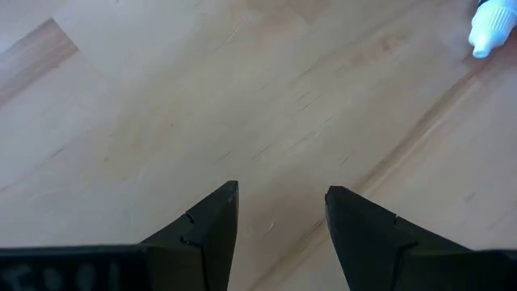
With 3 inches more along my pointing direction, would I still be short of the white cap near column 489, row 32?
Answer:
No
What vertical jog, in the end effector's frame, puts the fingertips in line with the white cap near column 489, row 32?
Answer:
Up: 2.5 inches
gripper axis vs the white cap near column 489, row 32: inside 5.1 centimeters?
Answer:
No
